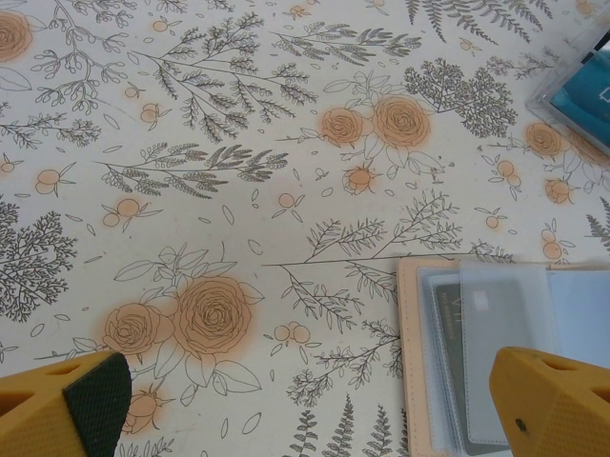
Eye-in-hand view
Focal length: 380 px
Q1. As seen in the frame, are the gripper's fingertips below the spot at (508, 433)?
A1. no

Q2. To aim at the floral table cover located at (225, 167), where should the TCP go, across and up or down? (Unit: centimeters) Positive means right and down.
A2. (-4.9, -0.8)

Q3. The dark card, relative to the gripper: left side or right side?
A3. right

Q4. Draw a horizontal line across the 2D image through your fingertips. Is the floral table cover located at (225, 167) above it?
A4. yes

